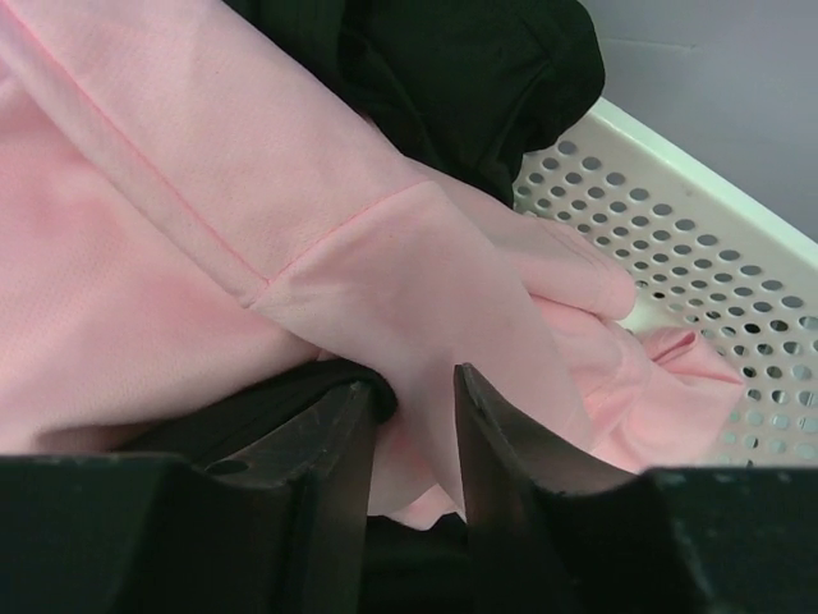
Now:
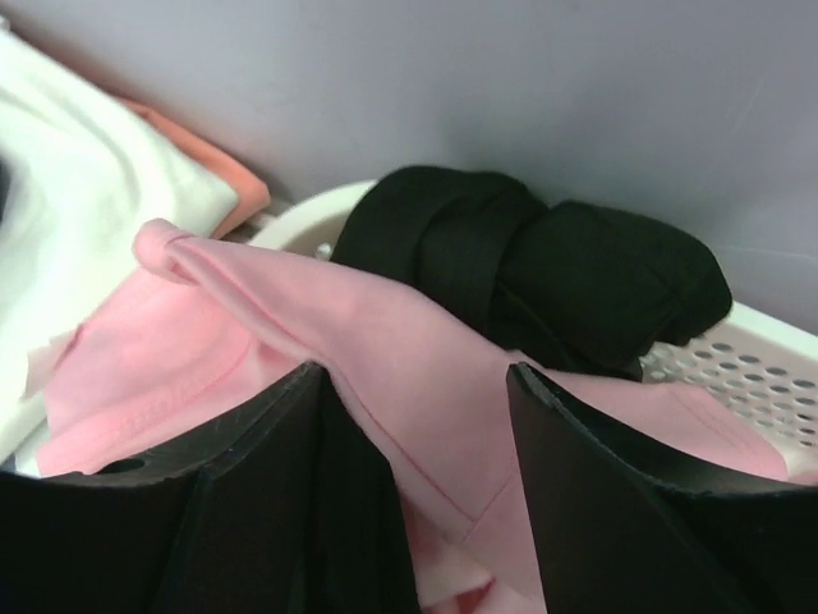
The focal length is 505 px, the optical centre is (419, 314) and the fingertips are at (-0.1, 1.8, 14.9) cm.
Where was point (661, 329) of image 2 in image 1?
[527, 96]
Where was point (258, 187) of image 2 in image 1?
out of view
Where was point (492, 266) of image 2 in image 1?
[339, 3]
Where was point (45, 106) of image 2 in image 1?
out of view
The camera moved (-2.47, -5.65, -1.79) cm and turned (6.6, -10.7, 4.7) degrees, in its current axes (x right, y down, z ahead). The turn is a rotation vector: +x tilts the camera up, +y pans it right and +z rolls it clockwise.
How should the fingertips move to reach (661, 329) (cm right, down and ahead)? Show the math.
In image 1: (527, 96)
Lens distortion: small
With the camera's turn undone = (527, 96) rotated by (-6.6, 10.7, -4.7) degrees = (607, 140)
Shift in y = 140 − 329 = -189 px
Pixels from centre = 140 − 314 = -174 px
Depth = (focal length × move down − pixels from centre × move ahead) / shift = (505 × (-5.65) − (-174) × (-1.79)) / (-189) = (-2853.25 − 311.46) / (-189) = -3164.71 / (-189) = 16.7 cm
Right of the camera = (x − centre x) × depth / focal length = (661 − 419) × 16.7 / 505 = 8.0 cm
Down from the camera = (y − centre y) × depth / focal length = (329 − 314) × 16.7 / 505 = 0.5 cm
From the fingertips = (right, down, depth) − fingertips = (8.0, 0.5, 16.7) − (-0.1, 1.8, 14.9) = (8.1, -1.3, 1.8) cm
If I closed now, would that point be between the fingertips? no
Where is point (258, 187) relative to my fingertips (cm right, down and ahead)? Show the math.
In image 1: out of view, so can't triangulate
Depth ≈ 29.0 cm
Right of the camera = (x − centre x) × depth / focal length = (258 − 419) × 29.0 / 505 = -9.2 cm
Down from the camera = (y − centre y) × depth / focal length = (187 − 314) × 29.0 / 505 = -7.3 cm
From the fingertips = (right, down, depth) − fingertips = (-9.2, -7.3, 29.0) − (-0.1, 1.8, 14.9) = (-9.1, -9.1, 14.1) cm
If I closed now, would that point be between the fingertips? no
